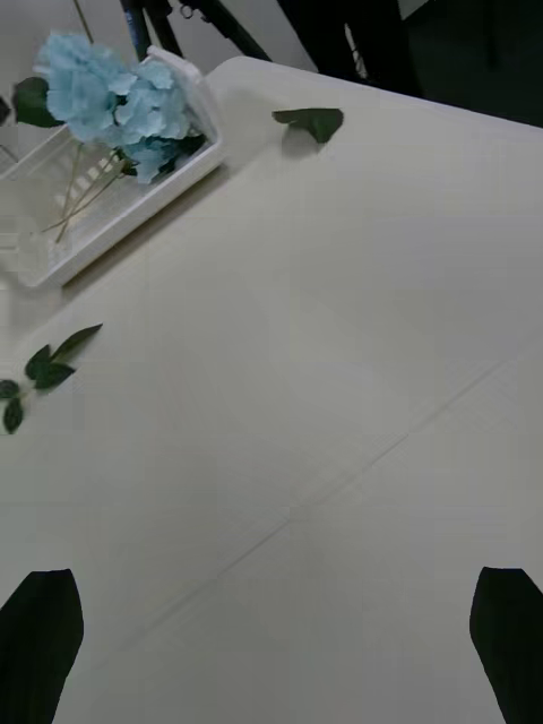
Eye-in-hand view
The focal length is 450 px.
**Where in the image do you see the blue flowers, and how far from the camera (in cm)? Don't guess: give N/A if it isn't shown.**
(119, 97), 60 centimeters

**Which sits further from the lens, the surface at (227, 520) or the surface at (360, 534)? Answer in a sentence.**
From the camera's viewpoint, the farther of the surface at (360, 534) and the surface at (227, 520) is the surface at (227, 520).

**From the camera, how far is the surface at (332, 628) (cm)? Answer in a sentence.**
The camera depth at the surface at (332, 628) is 24 centimeters.

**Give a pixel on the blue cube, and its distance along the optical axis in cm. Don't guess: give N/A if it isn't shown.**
N/A

